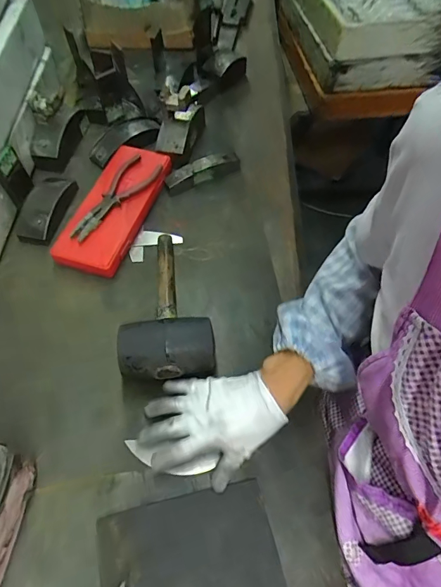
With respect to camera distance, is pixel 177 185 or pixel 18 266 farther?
pixel 177 185

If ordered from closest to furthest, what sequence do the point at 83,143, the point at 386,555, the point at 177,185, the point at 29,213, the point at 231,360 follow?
the point at 386,555
the point at 231,360
the point at 29,213
the point at 177,185
the point at 83,143

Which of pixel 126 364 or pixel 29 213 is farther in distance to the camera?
pixel 29 213

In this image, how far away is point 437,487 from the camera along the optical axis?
0.269 metres

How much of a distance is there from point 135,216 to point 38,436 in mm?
349

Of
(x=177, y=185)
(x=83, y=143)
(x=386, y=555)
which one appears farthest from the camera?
(x=83, y=143)

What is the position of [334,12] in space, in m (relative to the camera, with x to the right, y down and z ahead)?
(0.297, -0.735, 1.045)

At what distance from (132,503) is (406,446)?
30.1 cm

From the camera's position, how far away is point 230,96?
0.877 meters

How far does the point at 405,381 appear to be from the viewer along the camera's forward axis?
0.902ft

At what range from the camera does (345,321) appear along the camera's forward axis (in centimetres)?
44.5

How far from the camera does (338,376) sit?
16.52 inches

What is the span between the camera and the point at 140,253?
0.630m

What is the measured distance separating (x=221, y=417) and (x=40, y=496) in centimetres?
22.3

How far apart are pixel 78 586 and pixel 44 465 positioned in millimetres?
142

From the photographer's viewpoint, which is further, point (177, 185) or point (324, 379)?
point (177, 185)

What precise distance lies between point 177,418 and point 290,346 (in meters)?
0.152

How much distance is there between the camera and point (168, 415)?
478 millimetres

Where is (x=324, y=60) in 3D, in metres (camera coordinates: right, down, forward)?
(0.288, -0.650, 1.115)

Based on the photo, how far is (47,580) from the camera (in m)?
0.404

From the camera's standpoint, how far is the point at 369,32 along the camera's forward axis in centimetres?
107.0

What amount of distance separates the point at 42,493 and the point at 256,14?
1.219 m

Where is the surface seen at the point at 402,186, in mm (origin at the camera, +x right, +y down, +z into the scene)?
(118, -69, 259)
